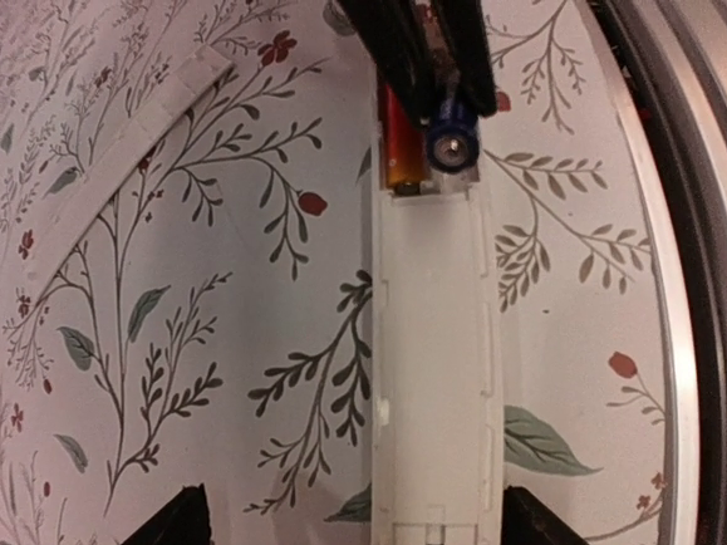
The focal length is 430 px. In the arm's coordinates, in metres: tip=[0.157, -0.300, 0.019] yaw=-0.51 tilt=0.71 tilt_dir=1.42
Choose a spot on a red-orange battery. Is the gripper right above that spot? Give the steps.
Red-orange battery: pixel (404, 157)
Where the gripper would land: (373, 494)
Error right in the picture: about 0.015 m
Error up in the picture: about 0.085 m
Picture right, in the arm's axes = (cos(yaw), sin(yaw)) = (cos(-0.51), sin(-0.51)) = (0.873, -0.488)
Picture up, in the arm's axes = (-sin(yaw), cos(yaw)) = (0.488, 0.873)
Move = error right * picture right + error up * picture up = 0.015 * (0.873, -0.488) + 0.085 * (0.488, 0.873) = (0.055, 0.067) m
Goal = tip + move = (0.157, -0.300) + (0.055, 0.067) = (0.212, -0.233) m
Distance to move = sqrt(0.055^2 + 0.067^2) = 0.087 m
Lined up (within 0.02 m)? 0.087 >= 0.02, so no
